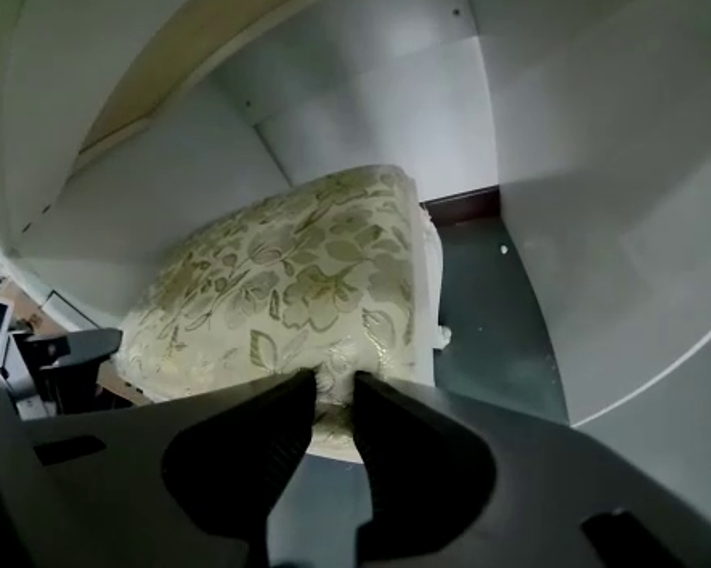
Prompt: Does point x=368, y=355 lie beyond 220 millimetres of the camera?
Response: no

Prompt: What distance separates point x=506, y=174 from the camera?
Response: about 539 millimetres

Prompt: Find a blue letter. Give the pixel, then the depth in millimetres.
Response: not in view

